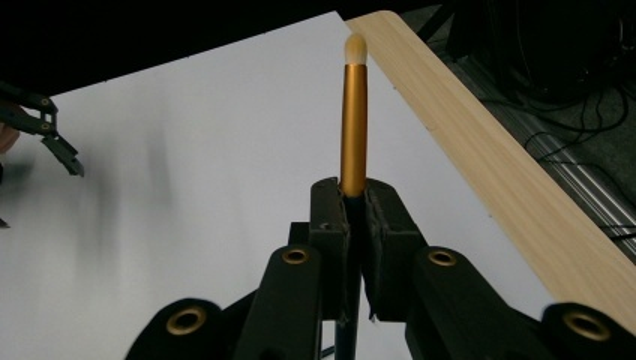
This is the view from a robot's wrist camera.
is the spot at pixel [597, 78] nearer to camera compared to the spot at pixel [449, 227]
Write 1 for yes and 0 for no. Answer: 0
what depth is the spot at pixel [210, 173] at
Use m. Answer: about 0.379 m
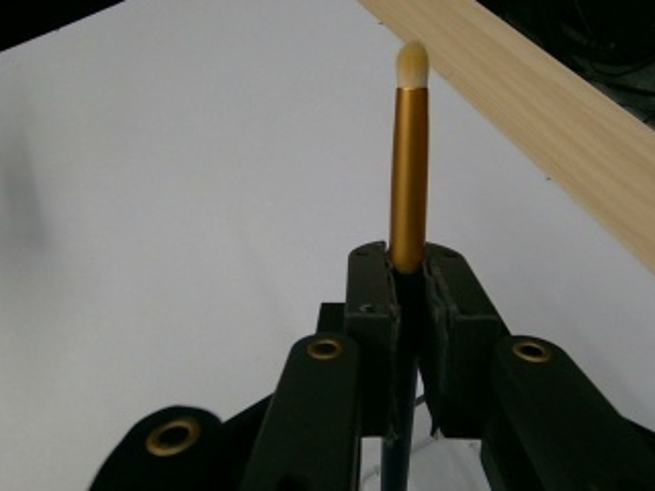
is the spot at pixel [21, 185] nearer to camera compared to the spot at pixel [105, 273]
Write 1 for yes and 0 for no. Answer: 0
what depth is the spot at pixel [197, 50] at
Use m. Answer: about 0.409 m
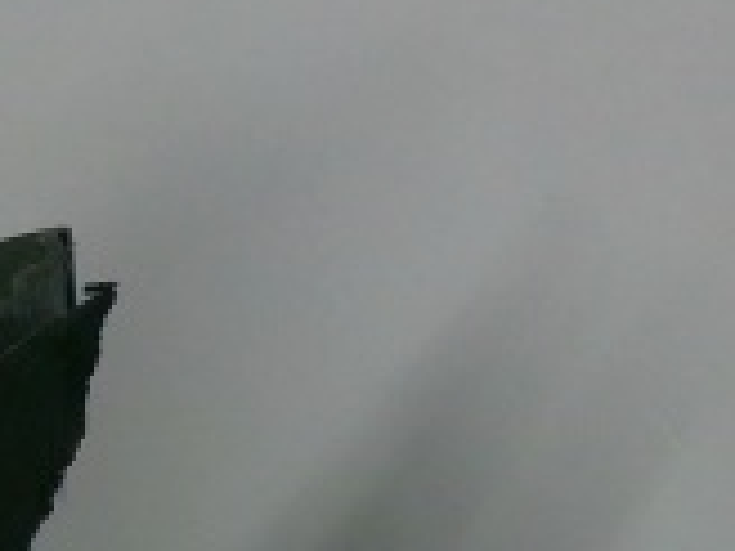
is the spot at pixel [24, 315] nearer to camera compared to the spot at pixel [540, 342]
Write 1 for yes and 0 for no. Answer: 1
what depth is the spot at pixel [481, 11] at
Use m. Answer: about 0.220 m
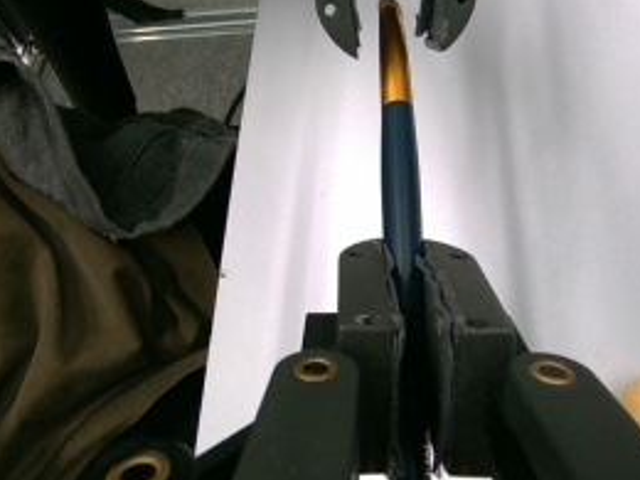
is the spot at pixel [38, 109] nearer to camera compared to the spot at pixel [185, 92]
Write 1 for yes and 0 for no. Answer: 1
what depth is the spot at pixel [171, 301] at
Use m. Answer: about 0.356 m
